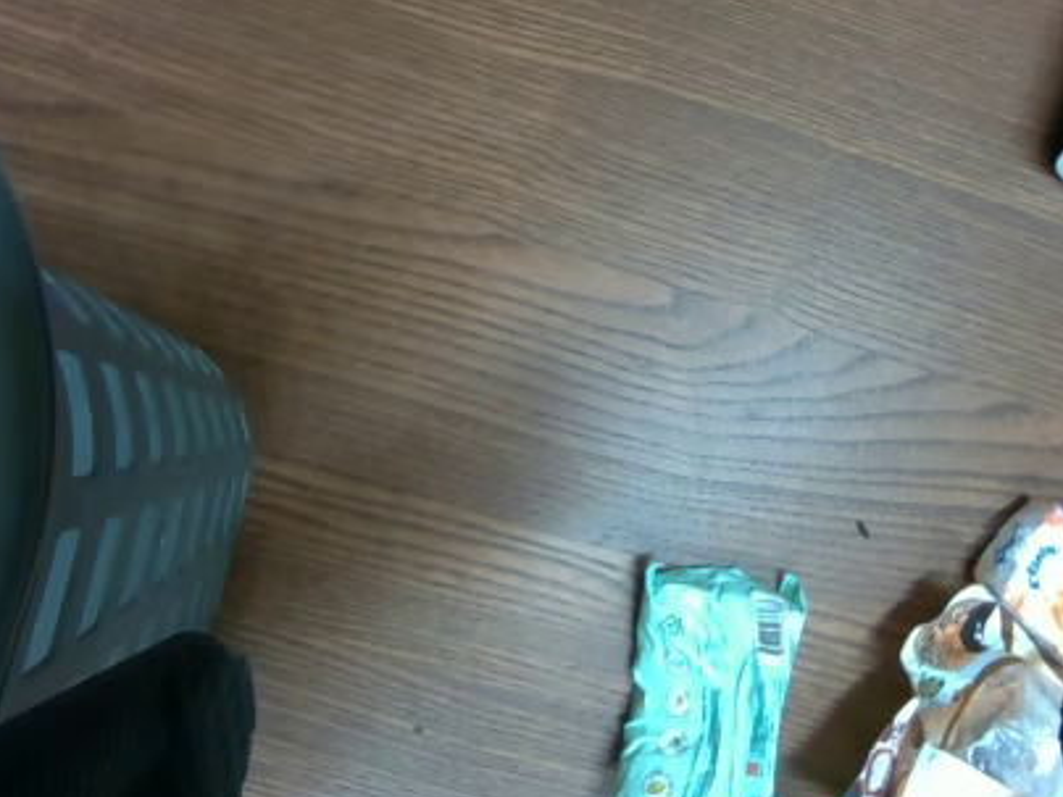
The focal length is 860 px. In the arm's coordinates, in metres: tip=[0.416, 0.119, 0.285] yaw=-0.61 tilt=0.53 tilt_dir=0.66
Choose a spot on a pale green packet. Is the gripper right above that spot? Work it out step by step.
Pale green packet: pixel (716, 622)
Where the gripper would land: (535, 491)
Offset right in the picture ≈ 0.077 m
Offset up in the picture ≈ -0.055 m
Picture right, in the arm's axes = (cos(yaw), sin(yaw)) = (cos(-0.61), sin(-0.61)) = (0.820, -0.573)
Picture up, in the arm's axes = (-sin(yaw), cos(yaw)) = (0.573, 0.820)
Move = offset right × picture right + offset up × picture up = 0.077 × (0.820, -0.573) + (-0.055) × (0.573, 0.820) = (0.032, -0.089) m
Goal = tip + move = (0.416, 0.119) + (0.032, -0.089) = (0.448, 0.030) m
Distance to move = √(0.032² + (-0.089)²) = 0.095 m
Lined up (within 0.02 m)? 0.095 ≥ 0.02, so no
